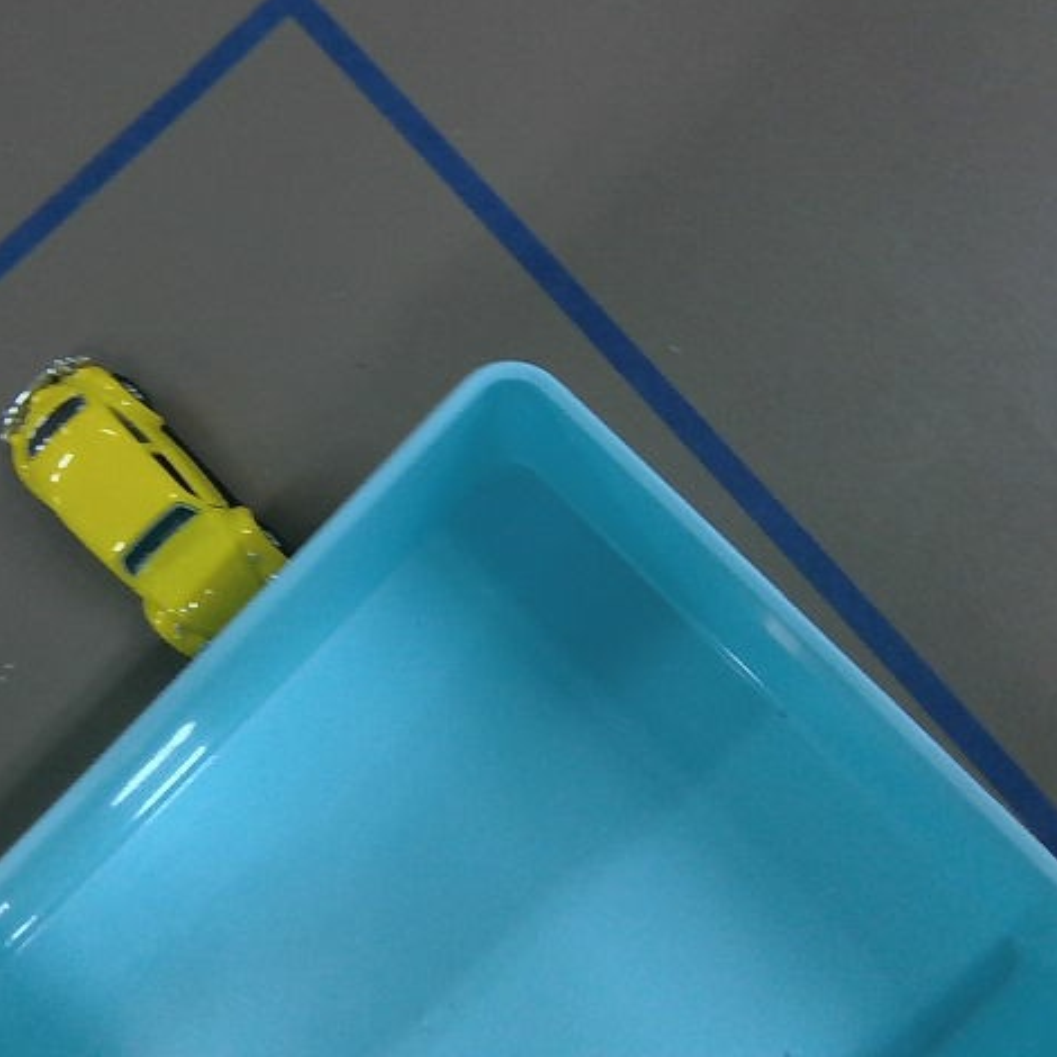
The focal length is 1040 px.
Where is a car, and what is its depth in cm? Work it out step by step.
Position in the image: (100, 455)
Endpoints: (85, 543), (186, 450)
Apparent span = sqrt((186 - 85)**2 + (543 - 450)**2) = 137 px
Real span ~ 4.2 cm
Distance = focal length * real span / apparent span = 1040 * 4.2 / 137 = 31.9 cm
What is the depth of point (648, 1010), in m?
0.319
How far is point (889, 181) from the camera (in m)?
0.340
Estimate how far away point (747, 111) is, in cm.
34.6
